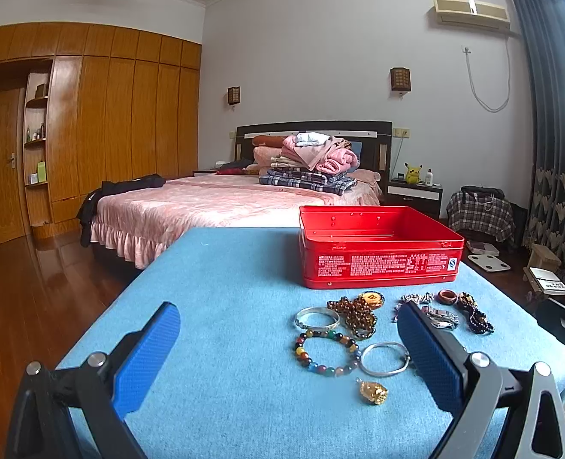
point (108, 289) camera distance: 1.41 metres.
depth to point (513, 254): 1.64 metres.
z offset point (213, 36) from point (287, 38): 0.55 metres.
point (461, 66) depth value: 1.74 metres.
distance camera to point (121, 153): 2.76 metres.
point (199, 208) camera distance: 1.02 metres.
